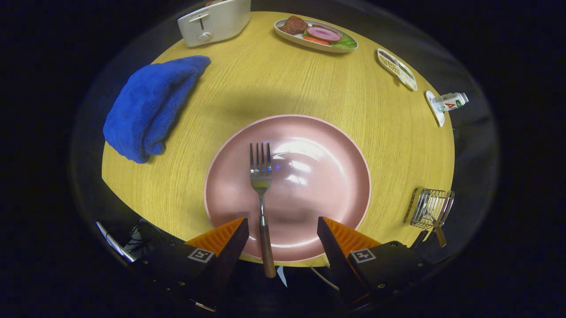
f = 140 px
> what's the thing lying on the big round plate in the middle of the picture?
it's a fork with a brown handle.
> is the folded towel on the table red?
no, it's blue
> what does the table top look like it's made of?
light wood, or a wood-look surface
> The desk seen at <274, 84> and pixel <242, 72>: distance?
About 63 millimetres.
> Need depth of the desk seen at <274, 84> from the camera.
About 187 millimetres.
